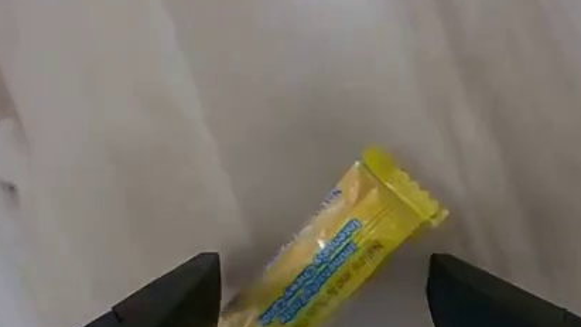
From where the picture was taken, point (564, 238) is about 10.4 cm away.
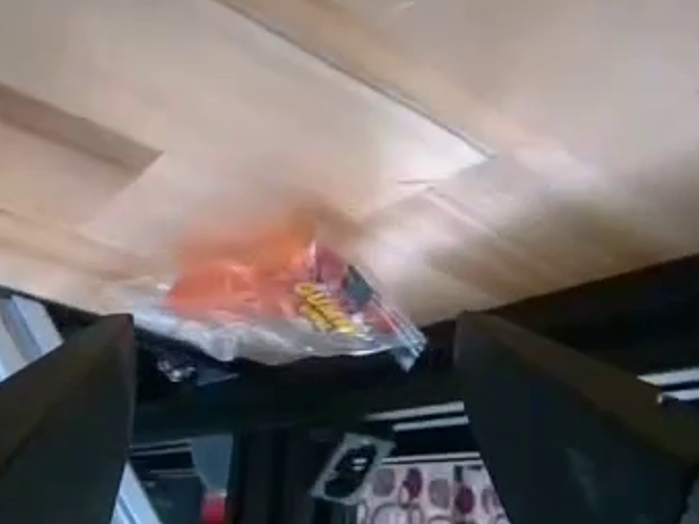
From where the picture was taken, point (77, 277) is about 15.9 cm away.
